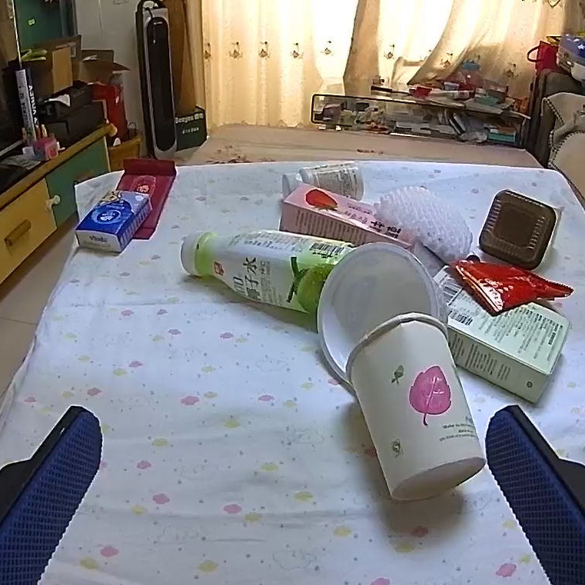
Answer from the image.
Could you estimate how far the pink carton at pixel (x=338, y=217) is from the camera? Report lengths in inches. The pink carton at pixel (x=338, y=217) sits 16.3 in from the camera.
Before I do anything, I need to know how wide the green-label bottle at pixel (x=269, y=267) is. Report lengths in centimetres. The true width of the green-label bottle at pixel (x=269, y=267) is 5.8 cm.
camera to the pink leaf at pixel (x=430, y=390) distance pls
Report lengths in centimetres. The distance between the lens and the pink leaf at pixel (x=430, y=390) is 23.0 cm.
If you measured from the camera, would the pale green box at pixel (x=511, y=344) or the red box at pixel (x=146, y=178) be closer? Between the red box at pixel (x=146, y=178) and the pale green box at pixel (x=511, y=344), the nearer to the camera turns out to be the pale green box.
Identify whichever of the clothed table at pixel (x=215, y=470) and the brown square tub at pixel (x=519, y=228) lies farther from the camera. Comparing the brown square tub at pixel (x=519, y=228) and the clothed table at pixel (x=215, y=470), the more distant object is the brown square tub.
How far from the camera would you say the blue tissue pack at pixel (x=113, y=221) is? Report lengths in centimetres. The blue tissue pack at pixel (x=113, y=221) has a depth from the camera of 45.6 cm.
